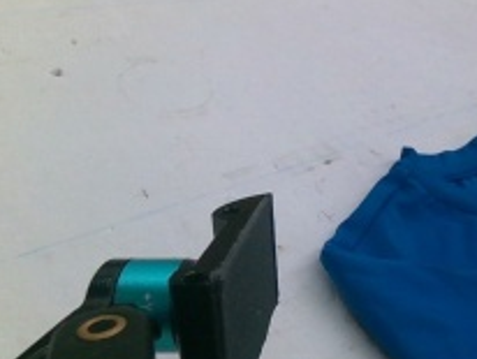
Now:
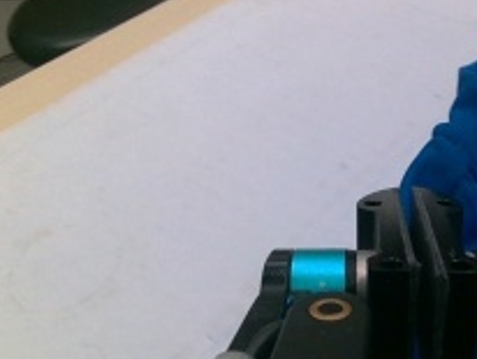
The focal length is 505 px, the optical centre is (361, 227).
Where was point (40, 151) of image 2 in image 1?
[154, 10]
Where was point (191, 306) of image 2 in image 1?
[264, 143]
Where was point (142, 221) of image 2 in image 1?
[233, 81]
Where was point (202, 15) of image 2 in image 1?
out of view
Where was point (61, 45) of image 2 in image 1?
out of view
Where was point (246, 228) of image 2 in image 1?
[314, 114]
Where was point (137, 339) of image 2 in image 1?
[219, 148]
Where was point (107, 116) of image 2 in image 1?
[213, 10]
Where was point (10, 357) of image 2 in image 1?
[114, 124]
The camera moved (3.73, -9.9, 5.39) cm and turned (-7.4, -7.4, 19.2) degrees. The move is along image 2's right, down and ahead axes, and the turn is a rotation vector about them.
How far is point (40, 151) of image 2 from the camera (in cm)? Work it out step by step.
In image 1: (154, 10)
Lens distortion: small
Without the rotation = (154, 10) rotated by (7.4, 7.4, -19.2) degrees = (147, 15)
Shift in y = 15 - 151 = -136 px
Pixels from centre = 15 - 227 = -212 px
Depth = (focal length · move down - pixels from centre · move ahead) / shift = (505 · (-9.9) - (-212) · 5.39) / (-136) = (-4999.5 - (-1142.68)) / (-136) = -3856.82 / (-136) = 28.4 cm
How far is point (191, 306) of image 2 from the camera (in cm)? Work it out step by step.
In image 1: (264, 143)
Lens distortion: small
Without the rotation = (264, 143) rotated by (7.4, 7.4, -19.2) degrees = (295, 104)
Shift in y = 104 - 306 = -202 px
Pixels from centre = 104 - 227 = -123 px
Depth = (focal length · move down - pixels from centre · move ahead) / shift = (505 · (-9.9) - (-123) · 5.39) / (-202) = (-4999.5 - (-662.97)) / (-202) = -4336.53 / (-202) = 21.5 cm
